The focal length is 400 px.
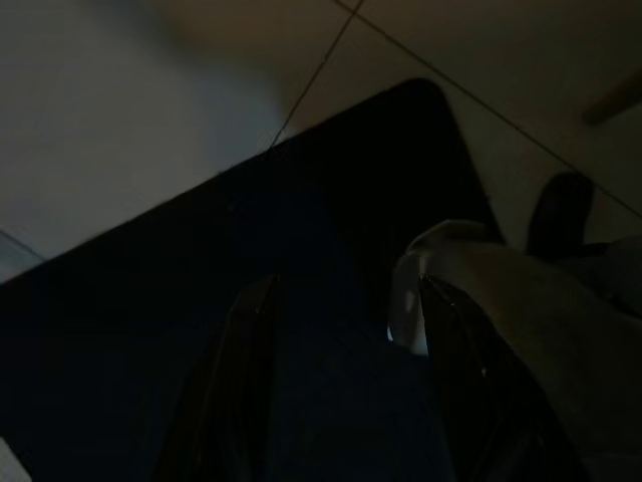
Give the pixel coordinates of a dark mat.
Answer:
(331, 191)

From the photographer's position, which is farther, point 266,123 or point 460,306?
point 266,123

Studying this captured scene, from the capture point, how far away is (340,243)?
23.74 inches

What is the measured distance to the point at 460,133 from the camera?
568 mm

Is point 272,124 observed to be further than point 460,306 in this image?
Yes

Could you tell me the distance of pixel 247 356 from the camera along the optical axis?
75 mm

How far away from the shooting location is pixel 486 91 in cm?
55.5

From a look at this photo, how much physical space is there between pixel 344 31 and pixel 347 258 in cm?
32.1

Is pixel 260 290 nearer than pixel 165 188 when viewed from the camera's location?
Yes

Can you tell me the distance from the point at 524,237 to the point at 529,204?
0.049 metres

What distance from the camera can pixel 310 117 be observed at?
58.6 cm

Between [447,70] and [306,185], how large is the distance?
0.833 ft

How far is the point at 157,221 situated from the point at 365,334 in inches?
14.47

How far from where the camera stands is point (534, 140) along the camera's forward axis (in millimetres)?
562

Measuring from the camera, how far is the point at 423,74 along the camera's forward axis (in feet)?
1.831

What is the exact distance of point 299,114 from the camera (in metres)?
0.587

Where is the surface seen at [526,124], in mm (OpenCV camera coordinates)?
(287, -165, 558)

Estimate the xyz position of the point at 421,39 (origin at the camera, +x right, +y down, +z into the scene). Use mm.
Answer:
(138, -278, 548)
